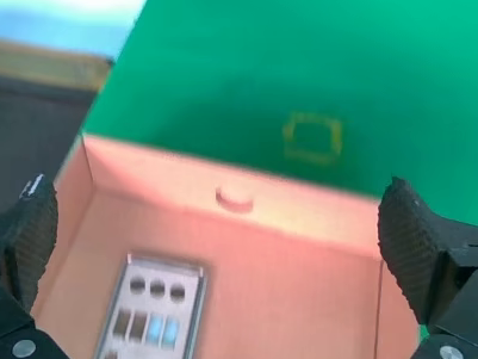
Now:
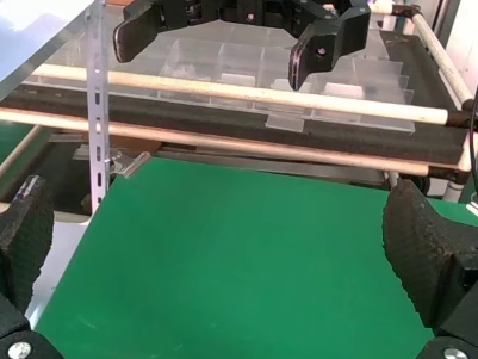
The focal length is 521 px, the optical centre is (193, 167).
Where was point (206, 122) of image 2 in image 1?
out of view
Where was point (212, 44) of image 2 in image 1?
out of view
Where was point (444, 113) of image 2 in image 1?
out of view
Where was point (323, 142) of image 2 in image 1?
out of view
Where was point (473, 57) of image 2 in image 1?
out of view
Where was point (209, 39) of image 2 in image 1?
out of view
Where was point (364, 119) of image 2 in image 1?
out of view
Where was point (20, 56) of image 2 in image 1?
out of view
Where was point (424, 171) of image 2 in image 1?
out of view
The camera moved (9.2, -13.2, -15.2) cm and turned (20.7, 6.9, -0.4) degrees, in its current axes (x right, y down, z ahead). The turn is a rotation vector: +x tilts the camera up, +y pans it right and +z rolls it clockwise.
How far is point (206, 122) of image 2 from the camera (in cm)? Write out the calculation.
Match in image 1: out of view, so can't triangulate
Depth ≈ 104.3 cm
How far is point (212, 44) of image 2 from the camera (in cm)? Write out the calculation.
Match in image 1: out of view, so can't triangulate
Depth ≈ 131.8 cm
